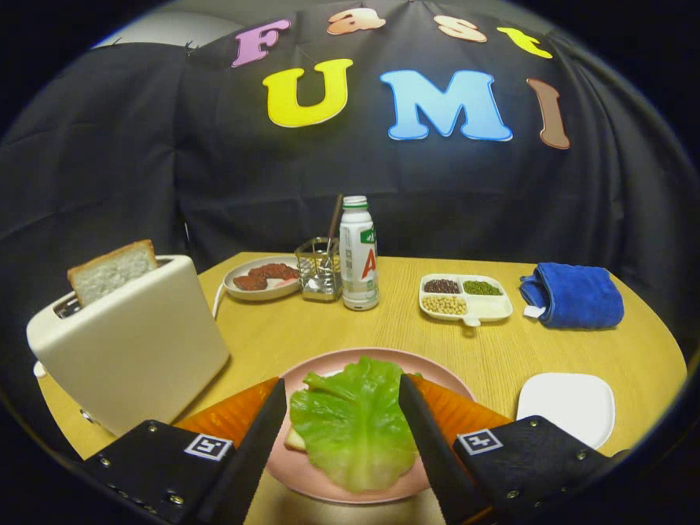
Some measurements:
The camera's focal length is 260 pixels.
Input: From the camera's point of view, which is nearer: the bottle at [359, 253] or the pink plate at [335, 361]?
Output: Pretty sure it's the pink plate.
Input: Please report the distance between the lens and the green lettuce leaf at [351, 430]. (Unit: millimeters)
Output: It's about 173 millimeters away.
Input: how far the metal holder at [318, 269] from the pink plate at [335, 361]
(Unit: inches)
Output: They're about 8.6 inches apart.
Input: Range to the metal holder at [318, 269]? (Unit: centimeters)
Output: Approximately 45.2 centimeters.
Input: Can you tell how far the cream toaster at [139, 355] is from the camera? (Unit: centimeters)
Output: It's roughly 17.3 centimeters from the lens.
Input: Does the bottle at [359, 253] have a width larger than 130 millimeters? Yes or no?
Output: no
